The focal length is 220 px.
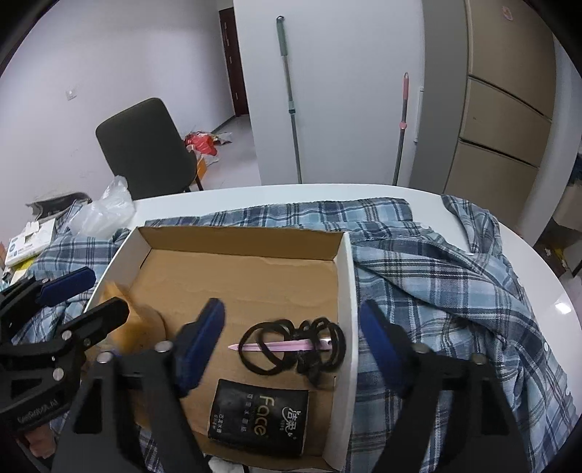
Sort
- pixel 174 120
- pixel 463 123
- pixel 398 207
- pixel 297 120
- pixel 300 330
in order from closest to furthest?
pixel 300 330
pixel 398 207
pixel 463 123
pixel 297 120
pixel 174 120

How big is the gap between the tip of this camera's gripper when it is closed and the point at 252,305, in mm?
74

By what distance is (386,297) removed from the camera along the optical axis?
18.6 centimetres

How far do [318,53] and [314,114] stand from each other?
1.157 feet

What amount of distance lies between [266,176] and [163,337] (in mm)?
1343

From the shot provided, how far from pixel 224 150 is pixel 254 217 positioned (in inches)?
98.79

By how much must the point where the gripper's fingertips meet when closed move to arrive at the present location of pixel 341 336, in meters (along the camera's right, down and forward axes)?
(0.034, 0.027, 0.011)

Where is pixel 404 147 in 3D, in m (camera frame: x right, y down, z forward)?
(0.659, -0.553, 1.082)

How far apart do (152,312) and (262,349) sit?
108mm

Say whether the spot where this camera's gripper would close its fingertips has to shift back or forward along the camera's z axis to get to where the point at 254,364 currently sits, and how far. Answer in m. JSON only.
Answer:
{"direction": "forward", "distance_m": 0.027}

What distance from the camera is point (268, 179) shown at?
4.650 feet

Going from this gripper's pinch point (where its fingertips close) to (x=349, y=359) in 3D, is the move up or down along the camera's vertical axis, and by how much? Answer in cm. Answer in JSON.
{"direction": "down", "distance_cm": 3.6}

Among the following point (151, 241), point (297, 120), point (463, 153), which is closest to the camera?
point (151, 241)

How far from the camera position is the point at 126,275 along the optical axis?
0.677 feet

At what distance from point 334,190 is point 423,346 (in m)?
0.276

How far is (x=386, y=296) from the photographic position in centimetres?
18.7

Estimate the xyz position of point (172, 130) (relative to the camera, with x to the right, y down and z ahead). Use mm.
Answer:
(-535, -515, 822)

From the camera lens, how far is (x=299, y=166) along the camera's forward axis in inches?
50.31

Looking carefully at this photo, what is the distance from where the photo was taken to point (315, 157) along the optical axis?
123.8 centimetres

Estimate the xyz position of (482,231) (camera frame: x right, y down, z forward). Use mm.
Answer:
(250, -15, 210)

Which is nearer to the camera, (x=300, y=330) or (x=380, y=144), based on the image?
(x=300, y=330)

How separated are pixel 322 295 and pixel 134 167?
100.6 centimetres

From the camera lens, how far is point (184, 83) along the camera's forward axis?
203.7 cm

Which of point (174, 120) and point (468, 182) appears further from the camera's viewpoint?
point (174, 120)

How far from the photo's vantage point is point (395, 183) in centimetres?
94.1

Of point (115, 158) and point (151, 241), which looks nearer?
point (151, 241)

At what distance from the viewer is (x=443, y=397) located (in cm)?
11.3
